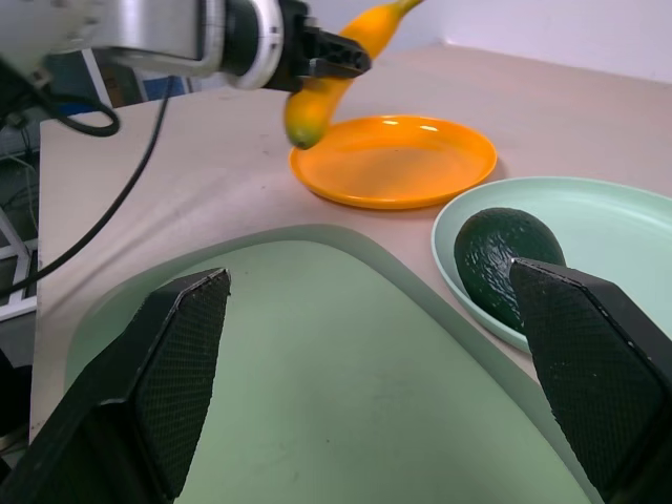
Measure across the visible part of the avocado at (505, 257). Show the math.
Real size ≈ 6.2 cm
Opposite edges: (476, 302), (533, 216)
Apparent size = √((533 - 476)² + (302 - 216)²) = 103 px
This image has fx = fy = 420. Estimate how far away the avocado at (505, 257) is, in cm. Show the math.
Depth = focal length · real size / apparent size = 420 · 6.2 / 103 = 25.3 cm
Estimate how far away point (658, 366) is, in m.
0.059
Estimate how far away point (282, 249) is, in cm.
32.1
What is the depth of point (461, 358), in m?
0.225
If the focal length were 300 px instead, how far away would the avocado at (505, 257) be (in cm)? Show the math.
Depth = focal length · real size / apparent size = 300 · 6.2 / 103 = 18.1 cm
